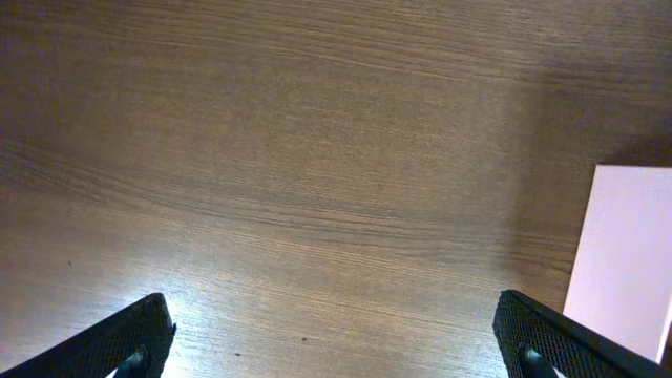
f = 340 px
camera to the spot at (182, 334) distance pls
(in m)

About 0.365 meters.

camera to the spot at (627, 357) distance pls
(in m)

About 0.059 meters.

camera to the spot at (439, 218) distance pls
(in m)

About 0.323 meters.

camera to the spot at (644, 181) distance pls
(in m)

About 0.245 meters.

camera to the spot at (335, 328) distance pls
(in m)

About 0.345 meters.

